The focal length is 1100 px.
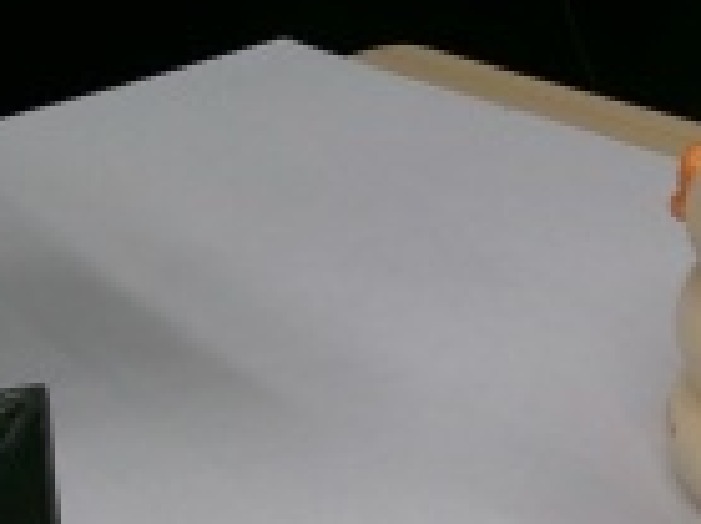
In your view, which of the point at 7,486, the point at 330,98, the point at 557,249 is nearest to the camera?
the point at 7,486

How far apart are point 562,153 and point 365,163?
9.6 cm

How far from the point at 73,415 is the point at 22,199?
196 mm

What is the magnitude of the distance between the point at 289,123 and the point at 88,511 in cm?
32.1

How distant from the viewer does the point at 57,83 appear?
1.082 m

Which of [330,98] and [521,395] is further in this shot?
[330,98]

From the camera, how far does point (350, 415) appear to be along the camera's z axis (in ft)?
1.153

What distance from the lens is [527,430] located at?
33.4 cm

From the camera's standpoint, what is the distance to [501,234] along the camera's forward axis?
18.08 inches

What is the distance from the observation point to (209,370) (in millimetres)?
383

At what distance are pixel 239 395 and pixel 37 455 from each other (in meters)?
0.283

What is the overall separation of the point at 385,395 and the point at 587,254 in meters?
0.123

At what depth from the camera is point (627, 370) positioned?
1.173 feet

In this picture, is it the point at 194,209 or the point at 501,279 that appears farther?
the point at 194,209

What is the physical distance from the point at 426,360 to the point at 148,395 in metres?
0.094

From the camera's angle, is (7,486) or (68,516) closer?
(7,486)

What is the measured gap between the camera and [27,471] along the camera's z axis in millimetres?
85

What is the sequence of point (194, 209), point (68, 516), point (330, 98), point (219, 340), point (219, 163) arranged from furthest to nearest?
point (330, 98) > point (219, 163) > point (194, 209) > point (219, 340) > point (68, 516)

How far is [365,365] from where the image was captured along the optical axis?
0.378 metres

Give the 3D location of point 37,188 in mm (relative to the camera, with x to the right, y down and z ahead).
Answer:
(-149, -34, 547)

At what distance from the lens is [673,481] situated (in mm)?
304

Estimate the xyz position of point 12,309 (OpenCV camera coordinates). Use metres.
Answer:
(-0.129, 0.019, 0.436)

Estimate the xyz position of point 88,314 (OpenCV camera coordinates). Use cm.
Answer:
(-9.9, 2.1, 42.8)
